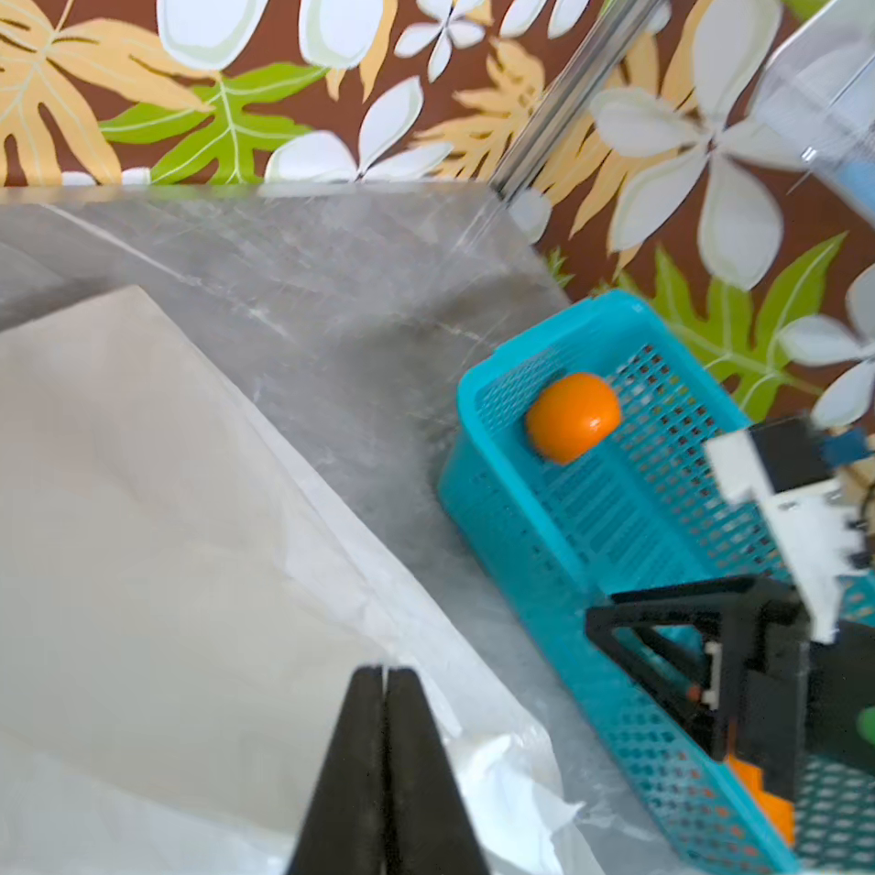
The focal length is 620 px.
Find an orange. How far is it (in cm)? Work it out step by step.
Pixel: (571, 420)
Edges: (533, 447), (608, 387)
Apparent size = sqrt((608 - 533)^2 + (447 - 387)^2) = 96 px
True size: about 7.5 cm
Distance from the camera = focal length * true size / apparent size = 620 * 7.5 / 96 = 48.4 cm
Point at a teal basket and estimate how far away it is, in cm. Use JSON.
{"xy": [614, 522], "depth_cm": 52.5}
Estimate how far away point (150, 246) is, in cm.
47.1
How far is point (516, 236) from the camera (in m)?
0.71
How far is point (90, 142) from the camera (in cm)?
47.4
